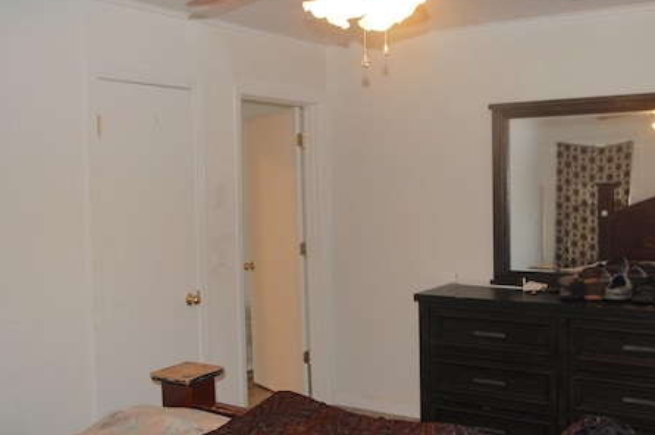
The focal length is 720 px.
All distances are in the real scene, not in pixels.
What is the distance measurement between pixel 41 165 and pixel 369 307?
2.31 m

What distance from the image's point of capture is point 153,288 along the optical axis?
12.3 ft

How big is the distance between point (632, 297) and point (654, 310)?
20 cm

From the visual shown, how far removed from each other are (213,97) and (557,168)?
1.99 meters

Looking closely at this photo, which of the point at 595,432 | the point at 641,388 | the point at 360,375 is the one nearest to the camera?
the point at 595,432

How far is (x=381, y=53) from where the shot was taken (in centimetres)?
467

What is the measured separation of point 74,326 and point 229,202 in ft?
3.77

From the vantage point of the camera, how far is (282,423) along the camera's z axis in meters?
2.22

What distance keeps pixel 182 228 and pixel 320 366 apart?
1.54 meters

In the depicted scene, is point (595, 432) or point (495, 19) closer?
point (595, 432)

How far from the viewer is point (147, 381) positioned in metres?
3.71

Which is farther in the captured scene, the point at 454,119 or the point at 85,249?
the point at 454,119

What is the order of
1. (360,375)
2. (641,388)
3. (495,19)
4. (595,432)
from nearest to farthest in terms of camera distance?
(595,432)
(641,388)
(495,19)
(360,375)

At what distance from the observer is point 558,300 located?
3.66 metres

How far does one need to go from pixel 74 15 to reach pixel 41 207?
2.98 ft

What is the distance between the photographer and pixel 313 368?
486cm

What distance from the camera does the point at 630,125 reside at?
380 cm

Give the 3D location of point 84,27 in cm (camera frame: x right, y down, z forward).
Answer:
(-114, -89, 343)

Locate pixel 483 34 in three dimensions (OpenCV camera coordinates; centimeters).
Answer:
(94, -110, 426)

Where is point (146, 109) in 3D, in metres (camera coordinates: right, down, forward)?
(-0.92, -0.55, 3.71)

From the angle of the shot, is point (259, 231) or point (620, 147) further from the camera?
point (259, 231)

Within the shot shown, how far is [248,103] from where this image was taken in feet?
15.7

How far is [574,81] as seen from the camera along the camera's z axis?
13.1 feet
